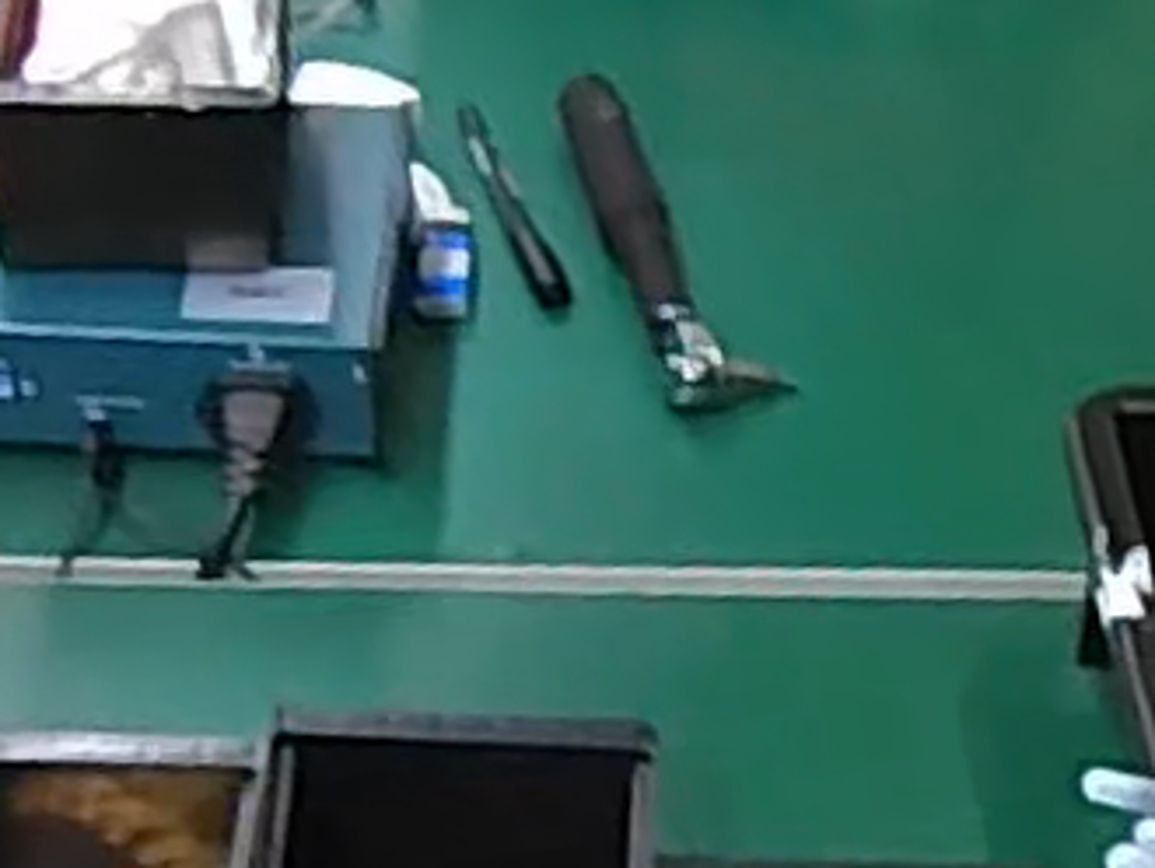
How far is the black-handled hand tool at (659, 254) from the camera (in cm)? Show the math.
Edge pixels: (569, 80), (758, 408)
True size parallel to the image plane ≈ 14.8 cm
Size in the image = √((758 - 569)² + (408 - 80)²) = 379 px
Focal length ≈ 2250 px
Depth = focal length · true size / size in the image = 2250 · 14.8 / 379 = 87.9 cm
